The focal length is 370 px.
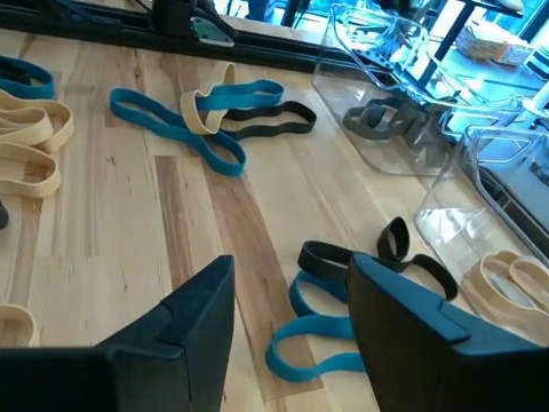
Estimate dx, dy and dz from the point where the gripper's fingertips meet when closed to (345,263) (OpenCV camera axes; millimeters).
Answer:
(53, 29, 200)

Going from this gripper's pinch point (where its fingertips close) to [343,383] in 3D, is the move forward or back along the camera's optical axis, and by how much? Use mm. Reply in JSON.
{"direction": "forward", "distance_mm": 136}

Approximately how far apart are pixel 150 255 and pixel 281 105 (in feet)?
0.891

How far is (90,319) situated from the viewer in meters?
0.222

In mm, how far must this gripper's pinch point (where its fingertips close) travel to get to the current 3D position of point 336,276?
184

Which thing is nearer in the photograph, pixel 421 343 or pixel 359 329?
pixel 421 343

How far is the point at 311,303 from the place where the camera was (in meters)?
0.281

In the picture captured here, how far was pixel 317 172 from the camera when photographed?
406 mm

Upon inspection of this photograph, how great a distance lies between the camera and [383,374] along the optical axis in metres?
0.081

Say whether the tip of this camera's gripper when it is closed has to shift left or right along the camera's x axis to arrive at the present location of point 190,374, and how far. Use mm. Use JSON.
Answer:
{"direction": "left", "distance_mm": 20}

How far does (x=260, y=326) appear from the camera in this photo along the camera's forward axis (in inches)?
10.08

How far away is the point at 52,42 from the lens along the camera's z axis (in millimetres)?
428

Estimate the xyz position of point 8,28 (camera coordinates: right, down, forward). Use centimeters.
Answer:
(-31.2, -20.9, 41.8)

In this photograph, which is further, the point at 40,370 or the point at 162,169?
the point at 162,169

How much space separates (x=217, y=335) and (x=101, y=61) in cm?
45.2

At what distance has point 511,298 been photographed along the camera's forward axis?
0.345 meters

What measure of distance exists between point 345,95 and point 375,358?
47.4 cm

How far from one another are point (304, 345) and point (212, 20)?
470 mm

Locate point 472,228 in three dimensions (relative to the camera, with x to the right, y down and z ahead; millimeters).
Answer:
(221, 25, 420)

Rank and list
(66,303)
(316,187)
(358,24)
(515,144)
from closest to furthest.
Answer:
(66,303) < (316,187) < (515,144) < (358,24)

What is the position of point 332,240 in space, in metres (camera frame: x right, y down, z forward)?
(0.052, 0.032, 0.338)

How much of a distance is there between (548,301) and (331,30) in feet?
1.359

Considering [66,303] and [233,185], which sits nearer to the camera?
[66,303]

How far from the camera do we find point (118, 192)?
0.300 m

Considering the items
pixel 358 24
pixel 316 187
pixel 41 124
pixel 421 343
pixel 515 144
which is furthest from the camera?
pixel 358 24

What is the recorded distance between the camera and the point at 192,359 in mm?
60

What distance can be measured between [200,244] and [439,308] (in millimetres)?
235
